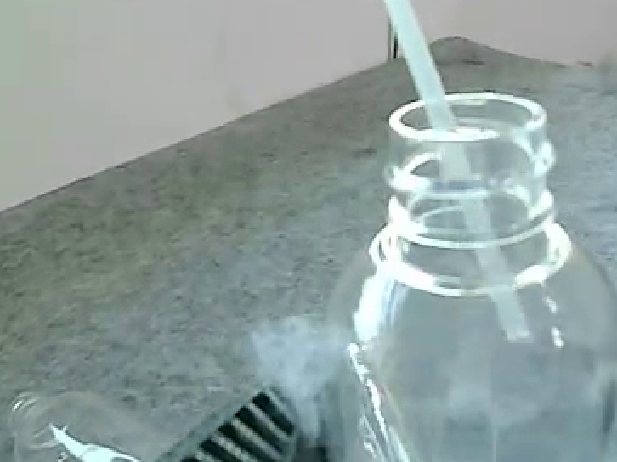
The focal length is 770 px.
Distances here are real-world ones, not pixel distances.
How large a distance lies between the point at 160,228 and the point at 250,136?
0.457 ft

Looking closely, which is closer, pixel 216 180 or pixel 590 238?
pixel 590 238

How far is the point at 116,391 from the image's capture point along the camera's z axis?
340mm

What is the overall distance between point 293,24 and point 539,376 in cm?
55.3

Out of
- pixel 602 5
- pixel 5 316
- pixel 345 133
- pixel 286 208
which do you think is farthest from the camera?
pixel 602 5

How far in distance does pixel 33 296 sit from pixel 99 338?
6.1 centimetres

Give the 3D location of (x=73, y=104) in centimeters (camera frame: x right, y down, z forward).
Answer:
(-15.1, -8.2, 51.6)

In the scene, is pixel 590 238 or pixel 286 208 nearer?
pixel 590 238

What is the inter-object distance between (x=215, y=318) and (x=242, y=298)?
0.80 inches

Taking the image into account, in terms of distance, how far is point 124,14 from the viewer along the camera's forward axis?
1.711ft

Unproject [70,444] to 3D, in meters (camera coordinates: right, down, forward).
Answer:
(-0.094, 0.085, 0.315)

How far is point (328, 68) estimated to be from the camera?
26.10 inches

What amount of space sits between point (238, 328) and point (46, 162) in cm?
21.7

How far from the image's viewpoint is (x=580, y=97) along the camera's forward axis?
598 mm

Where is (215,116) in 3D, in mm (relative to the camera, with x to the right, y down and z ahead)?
(-71, -87, 595)

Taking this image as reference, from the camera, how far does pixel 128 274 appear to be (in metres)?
0.424

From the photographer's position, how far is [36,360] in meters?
0.364

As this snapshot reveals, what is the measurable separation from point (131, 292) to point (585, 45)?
740mm

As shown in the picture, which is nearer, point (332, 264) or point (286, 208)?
point (332, 264)

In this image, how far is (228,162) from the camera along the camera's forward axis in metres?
0.543

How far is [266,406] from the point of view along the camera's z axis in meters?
0.117

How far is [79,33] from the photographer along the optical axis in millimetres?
504

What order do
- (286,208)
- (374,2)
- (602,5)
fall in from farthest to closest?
(602,5) > (374,2) > (286,208)
